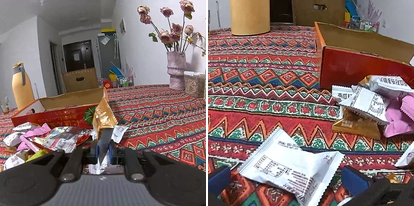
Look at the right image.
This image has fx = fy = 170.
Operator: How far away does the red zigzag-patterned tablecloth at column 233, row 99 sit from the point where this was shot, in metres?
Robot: About 0.230 m
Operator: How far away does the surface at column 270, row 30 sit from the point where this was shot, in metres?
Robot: About 0.589 m
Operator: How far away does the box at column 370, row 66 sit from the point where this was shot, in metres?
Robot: About 0.252 m
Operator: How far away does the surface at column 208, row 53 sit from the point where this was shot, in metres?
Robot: About 0.384 m
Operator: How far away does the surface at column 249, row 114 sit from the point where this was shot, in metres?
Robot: About 0.212 m
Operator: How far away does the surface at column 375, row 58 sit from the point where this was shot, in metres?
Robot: About 0.244 m
